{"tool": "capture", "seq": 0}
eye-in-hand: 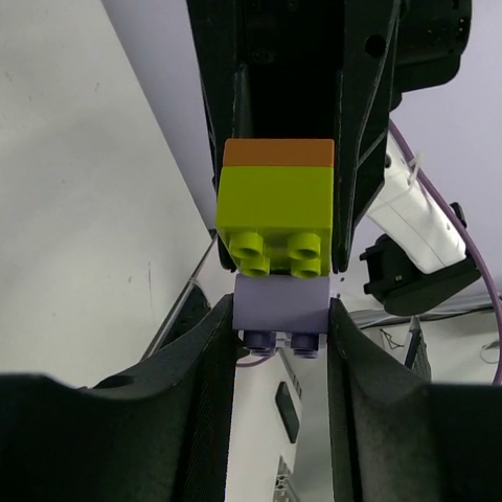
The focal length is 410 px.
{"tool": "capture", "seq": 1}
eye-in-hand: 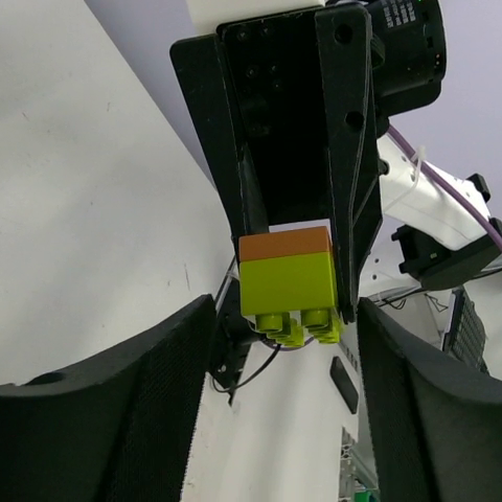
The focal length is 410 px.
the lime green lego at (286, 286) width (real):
3.2 centimetres
